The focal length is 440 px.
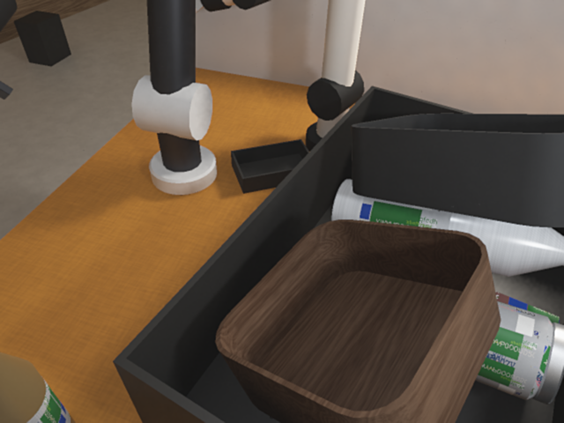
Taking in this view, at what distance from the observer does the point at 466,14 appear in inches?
35.40

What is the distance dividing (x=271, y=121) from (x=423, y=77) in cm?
36.8

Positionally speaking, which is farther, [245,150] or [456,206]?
[245,150]

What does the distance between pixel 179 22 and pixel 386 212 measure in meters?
0.410

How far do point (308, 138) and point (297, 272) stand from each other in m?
0.448

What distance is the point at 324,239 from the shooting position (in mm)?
511

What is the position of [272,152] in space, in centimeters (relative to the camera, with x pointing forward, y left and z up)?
(86.8, 1.8, 11.7)

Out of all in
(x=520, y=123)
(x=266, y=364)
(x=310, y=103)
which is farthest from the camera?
(x=310, y=103)

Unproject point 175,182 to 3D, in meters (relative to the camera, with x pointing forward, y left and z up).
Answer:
(0.768, 0.187, 0.051)

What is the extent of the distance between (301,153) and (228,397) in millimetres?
502

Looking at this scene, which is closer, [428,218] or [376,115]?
[428,218]

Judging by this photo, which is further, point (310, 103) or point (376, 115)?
point (310, 103)

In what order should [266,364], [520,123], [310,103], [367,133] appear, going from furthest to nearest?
1. [310,103]
2. [520,123]
3. [367,133]
4. [266,364]

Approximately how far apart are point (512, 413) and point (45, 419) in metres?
0.507

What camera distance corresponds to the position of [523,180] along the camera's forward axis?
0.408 m

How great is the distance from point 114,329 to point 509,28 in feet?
3.041

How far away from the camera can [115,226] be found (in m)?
0.728

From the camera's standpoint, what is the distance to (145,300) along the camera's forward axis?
623mm

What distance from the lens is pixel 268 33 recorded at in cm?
105.5

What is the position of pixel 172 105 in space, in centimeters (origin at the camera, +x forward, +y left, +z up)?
(68.7, 17.3, 16.8)

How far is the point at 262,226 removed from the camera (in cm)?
53.5

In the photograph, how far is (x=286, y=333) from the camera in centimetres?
48.6

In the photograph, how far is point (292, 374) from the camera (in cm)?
43.5
